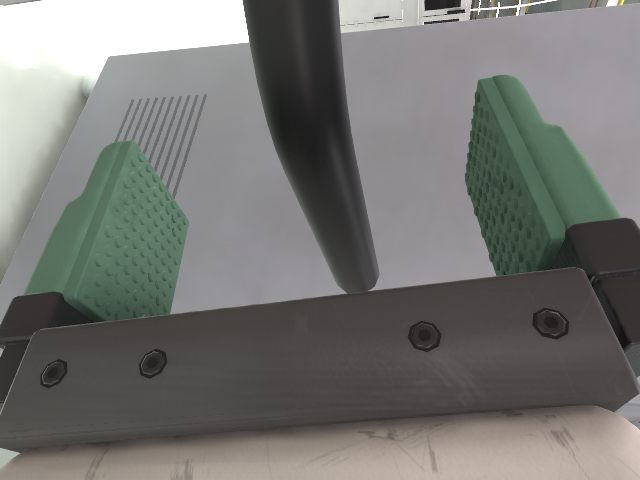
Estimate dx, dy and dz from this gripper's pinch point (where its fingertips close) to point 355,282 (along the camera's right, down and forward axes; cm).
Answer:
(1.9, 4.3, 5.5)

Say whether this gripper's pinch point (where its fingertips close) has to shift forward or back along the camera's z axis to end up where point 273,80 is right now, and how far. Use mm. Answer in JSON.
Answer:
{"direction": "back", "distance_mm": 34}

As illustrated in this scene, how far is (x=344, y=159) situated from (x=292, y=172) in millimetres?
15

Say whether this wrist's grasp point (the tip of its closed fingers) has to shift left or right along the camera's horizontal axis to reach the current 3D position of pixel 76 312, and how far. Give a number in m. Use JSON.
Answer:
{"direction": "left", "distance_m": 0.051}

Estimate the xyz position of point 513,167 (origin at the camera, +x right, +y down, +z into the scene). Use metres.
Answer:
(0.042, -0.016, 0.091)

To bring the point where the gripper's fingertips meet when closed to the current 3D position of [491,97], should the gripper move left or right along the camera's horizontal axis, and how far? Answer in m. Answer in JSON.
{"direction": "right", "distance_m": 0.045}

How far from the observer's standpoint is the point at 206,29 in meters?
2.088

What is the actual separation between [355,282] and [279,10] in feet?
0.394

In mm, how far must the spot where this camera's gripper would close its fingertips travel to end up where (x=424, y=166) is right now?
806

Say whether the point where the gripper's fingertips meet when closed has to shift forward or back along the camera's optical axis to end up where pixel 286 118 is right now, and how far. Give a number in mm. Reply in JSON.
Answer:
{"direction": "back", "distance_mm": 29}

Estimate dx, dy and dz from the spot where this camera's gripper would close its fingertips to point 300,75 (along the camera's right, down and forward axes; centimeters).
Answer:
(-0.1, -1.2, -3.6)

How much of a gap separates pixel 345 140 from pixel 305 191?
0.020 meters

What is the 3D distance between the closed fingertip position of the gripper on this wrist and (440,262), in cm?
70.2

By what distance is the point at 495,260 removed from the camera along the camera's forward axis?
0.374 ft

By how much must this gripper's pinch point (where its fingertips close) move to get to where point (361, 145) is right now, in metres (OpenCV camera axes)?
(0.097, -0.190, 0.822)

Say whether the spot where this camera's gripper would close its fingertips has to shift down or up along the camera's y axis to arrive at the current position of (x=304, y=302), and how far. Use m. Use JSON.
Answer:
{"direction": "down", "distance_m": 0.035}

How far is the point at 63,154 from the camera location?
1143mm

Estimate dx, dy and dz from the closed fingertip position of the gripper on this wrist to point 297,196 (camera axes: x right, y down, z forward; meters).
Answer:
(-0.004, 0.011, 0.002)

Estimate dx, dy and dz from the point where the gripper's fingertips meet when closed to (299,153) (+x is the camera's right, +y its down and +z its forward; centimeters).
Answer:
(-0.2, 0.2, -2.1)

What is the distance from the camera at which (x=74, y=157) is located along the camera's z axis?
1.129 metres
